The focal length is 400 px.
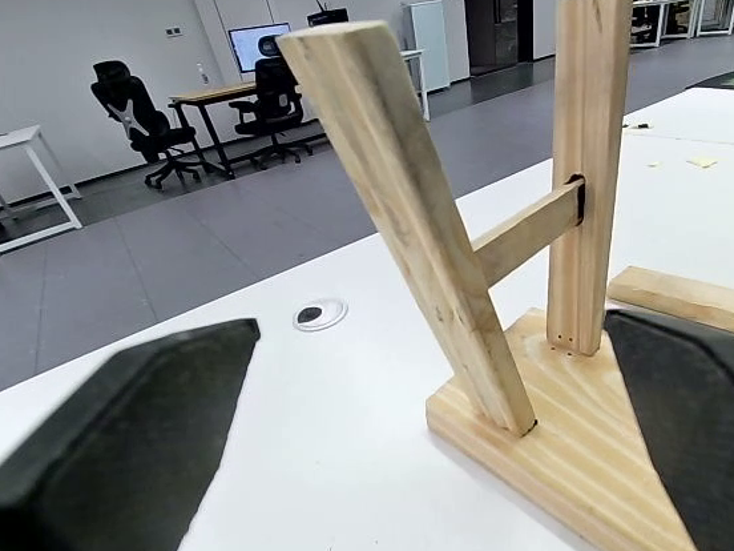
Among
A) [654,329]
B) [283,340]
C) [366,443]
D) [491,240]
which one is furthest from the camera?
[283,340]

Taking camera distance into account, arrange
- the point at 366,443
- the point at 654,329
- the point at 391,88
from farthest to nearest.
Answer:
1. the point at 366,443
2. the point at 391,88
3. the point at 654,329

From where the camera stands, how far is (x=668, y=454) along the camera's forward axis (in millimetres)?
66

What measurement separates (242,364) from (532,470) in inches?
7.18

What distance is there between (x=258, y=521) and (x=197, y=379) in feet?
0.730

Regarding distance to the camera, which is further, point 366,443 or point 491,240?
point 366,443

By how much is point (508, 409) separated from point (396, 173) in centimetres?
14.2

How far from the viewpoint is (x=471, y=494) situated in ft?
0.757

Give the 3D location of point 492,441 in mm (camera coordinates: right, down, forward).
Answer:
(74, 98, 225)

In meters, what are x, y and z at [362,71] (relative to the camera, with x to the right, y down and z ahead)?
(-0.001, -0.063, 0.133)

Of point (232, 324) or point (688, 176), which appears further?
point (688, 176)

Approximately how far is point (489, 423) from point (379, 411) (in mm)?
94

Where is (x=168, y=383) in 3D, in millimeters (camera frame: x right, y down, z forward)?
(-32, 18, 68)

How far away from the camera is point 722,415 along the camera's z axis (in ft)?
0.177

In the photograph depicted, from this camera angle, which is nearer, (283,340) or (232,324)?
(232,324)

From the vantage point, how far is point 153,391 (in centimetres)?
6.5

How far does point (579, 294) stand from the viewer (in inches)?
9.76

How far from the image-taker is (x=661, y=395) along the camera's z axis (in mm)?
69

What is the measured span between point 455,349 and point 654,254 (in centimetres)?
32.9

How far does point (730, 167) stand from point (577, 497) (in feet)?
1.945

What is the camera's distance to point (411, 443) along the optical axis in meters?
0.271

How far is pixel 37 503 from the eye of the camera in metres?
0.047

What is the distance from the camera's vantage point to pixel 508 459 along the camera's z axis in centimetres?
21.4
